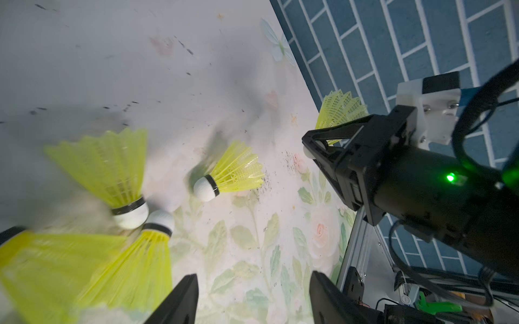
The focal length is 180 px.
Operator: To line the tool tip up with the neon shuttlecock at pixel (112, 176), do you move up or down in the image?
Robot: up
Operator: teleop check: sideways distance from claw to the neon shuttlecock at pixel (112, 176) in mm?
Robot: left: 106
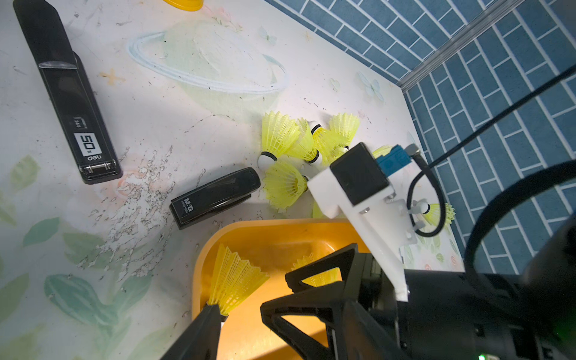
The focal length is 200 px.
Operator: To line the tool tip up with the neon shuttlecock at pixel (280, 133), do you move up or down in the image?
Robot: up
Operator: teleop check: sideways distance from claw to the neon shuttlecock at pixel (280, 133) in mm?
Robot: left: 1
